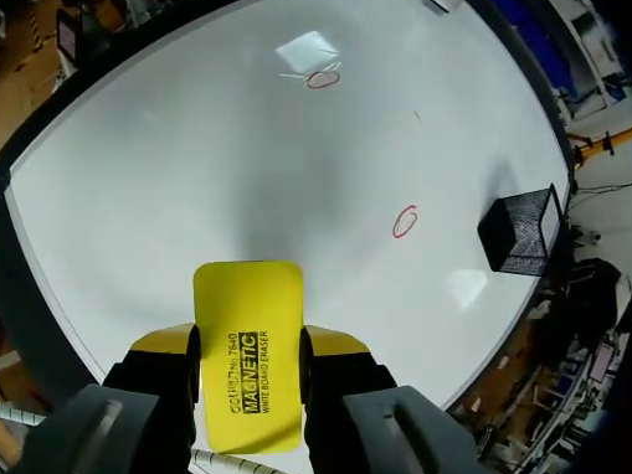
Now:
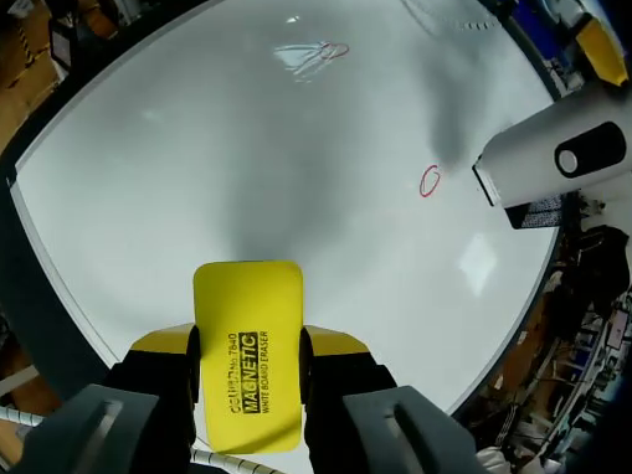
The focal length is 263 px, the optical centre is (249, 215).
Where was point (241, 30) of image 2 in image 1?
[245, 42]
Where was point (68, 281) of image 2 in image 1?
[56, 283]
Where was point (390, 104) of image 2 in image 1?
[390, 132]
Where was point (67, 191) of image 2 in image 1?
[59, 195]
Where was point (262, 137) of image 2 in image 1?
[256, 158]
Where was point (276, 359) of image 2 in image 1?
moved
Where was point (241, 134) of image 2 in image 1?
[234, 154]
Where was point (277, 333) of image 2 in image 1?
moved
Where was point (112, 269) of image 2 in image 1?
[99, 278]
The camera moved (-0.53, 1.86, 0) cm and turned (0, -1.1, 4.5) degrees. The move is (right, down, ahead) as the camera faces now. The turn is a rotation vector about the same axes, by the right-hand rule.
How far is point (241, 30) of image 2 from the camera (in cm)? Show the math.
In image 1: (245, 42)
Lens distortion: too large to triangulate
Depth ≈ 22.9 cm
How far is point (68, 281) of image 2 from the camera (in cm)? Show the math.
In image 1: (56, 283)
Lens distortion: too large to triangulate
Depth ≈ 20.7 cm
